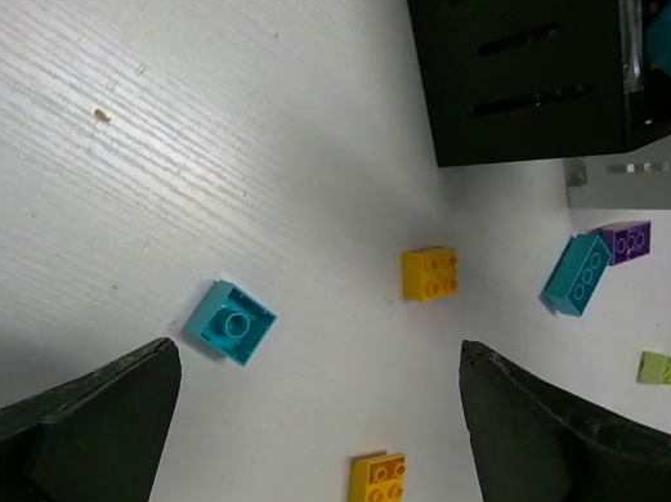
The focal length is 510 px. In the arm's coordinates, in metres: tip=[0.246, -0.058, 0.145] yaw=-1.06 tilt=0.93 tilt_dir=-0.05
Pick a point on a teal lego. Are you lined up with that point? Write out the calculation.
Teal lego: pixel (229, 323)
Where the gripper would land if it went straight down: (174, 298)
Offset right in the image ≈ 0.024 m
Offset up in the image ≈ -0.013 m
Image right, in the arm's axes = (cos(yaw), sin(yaw)) = (cos(-1.06), sin(-1.06)) = (0.489, -0.872)
Image up, in the arm's axes = (-sin(yaw), cos(yaw)) = (0.872, 0.489)
Move = offset right * image right + offset up * image up = 0.024 * (0.489, -0.872) + (-0.013) * (0.872, 0.489) = (0.000, -0.027) m
Goal = tip + move = (0.246, -0.058) + (0.000, -0.027) = (0.246, -0.085) m
Length of the move = sqrt(0.000^2 + (-0.027)^2) = 0.027 m
Lined up (within 0.02 m)? 0.027 >= 0.02, so no
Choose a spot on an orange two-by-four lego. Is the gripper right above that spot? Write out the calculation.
Orange two-by-four lego: pixel (376, 501)
Where the gripper would land if it went straight down: (174, 298)
Offset right in the image ≈ 0.120 m
Offset up in the image ≈ -0.143 m
Image right, in the arm's axes = (cos(yaw), sin(yaw)) = (cos(-1.06), sin(-1.06)) = (0.489, -0.872)
Image up, in the arm's axes = (-sin(yaw), cos(yaw)) = (0.872, 0.489)
Move = offset right * image right + offset up * image up = 0.120 * (0.489, -0.872) + (-0.143) * (0.872, 0.489) = (-0.066, -0.175) m
Goal = tip + move = (0.246, -0.058) + (-0.066, -0.175) = (0.180, -0.233) m
Length of the move = sqrt((-0.066)^2 + (-0.175)^2) = 0.187 m
Lined up (within 0.02 m)? 0.187 >= 0.02, so no
